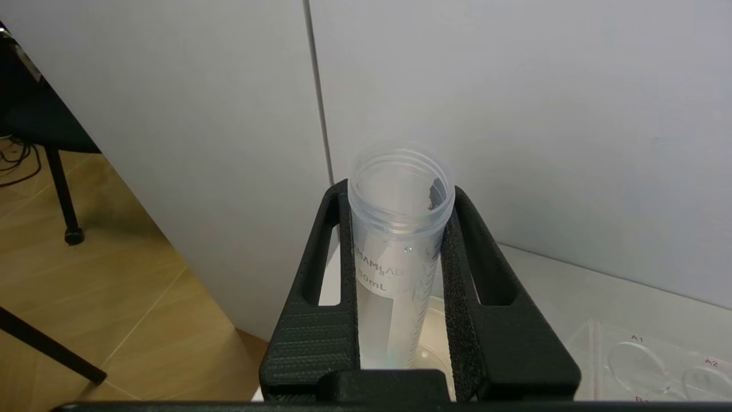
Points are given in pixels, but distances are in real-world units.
- pixel [669, 78] → pixel [102, 293] length: 1553 millimeters
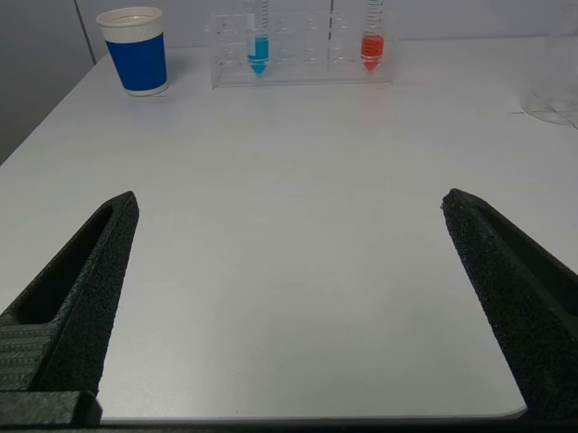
- pixel [144, 151] → pixel [424, 364] length: 329 millimeters
